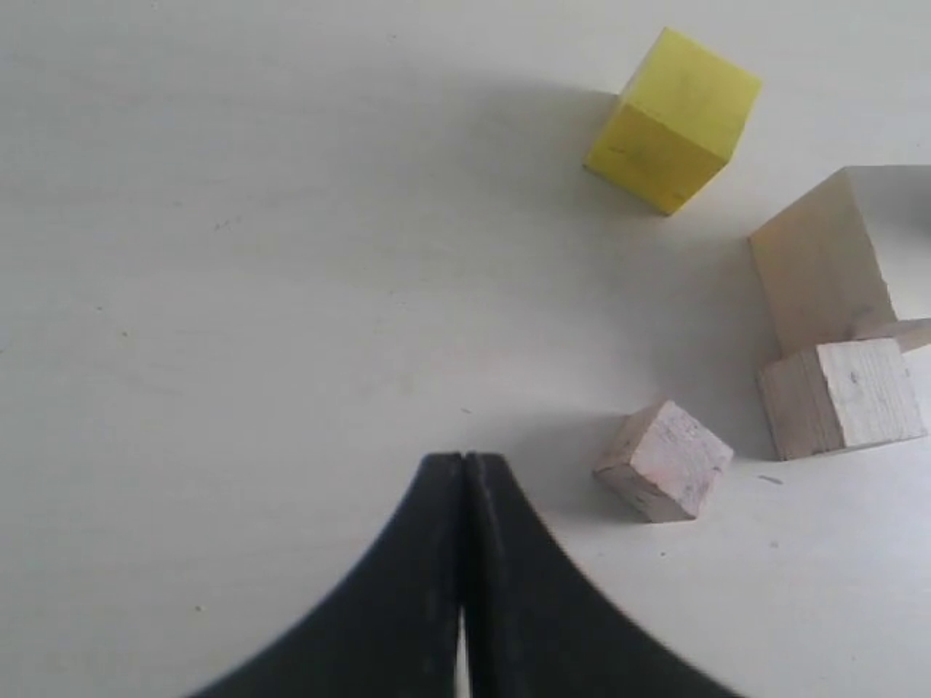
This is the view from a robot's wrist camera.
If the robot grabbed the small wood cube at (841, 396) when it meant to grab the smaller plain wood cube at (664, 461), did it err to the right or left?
right
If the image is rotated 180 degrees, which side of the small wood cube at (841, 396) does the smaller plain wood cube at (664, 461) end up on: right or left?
right
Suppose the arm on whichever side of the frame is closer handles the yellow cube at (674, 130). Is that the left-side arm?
no
